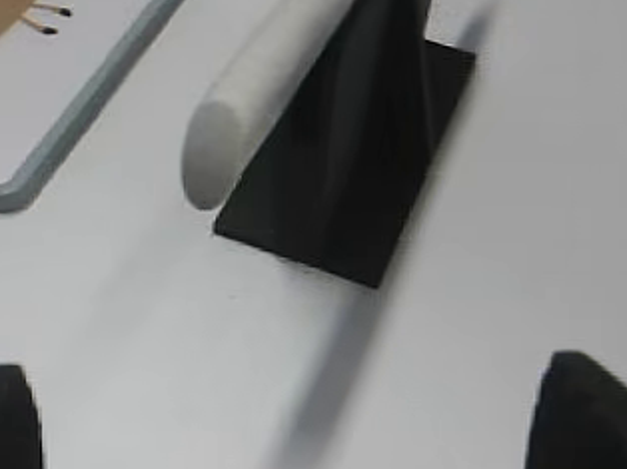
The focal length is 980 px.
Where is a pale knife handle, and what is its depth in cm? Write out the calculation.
Pixel: (232, 120)
Edge pixels: (249, 39), (304, 76)
Span in pixels = sqrt((304 - 249)^2 + (76 - 39)^2) = 66 px
True span ≈ 2.0 cm
Distance = focal length * true span / span in pixels = 980 * 2.0 / 66 = 29.7 cm
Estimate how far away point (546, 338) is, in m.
0.413
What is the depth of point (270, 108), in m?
0.289
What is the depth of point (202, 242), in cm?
43.3
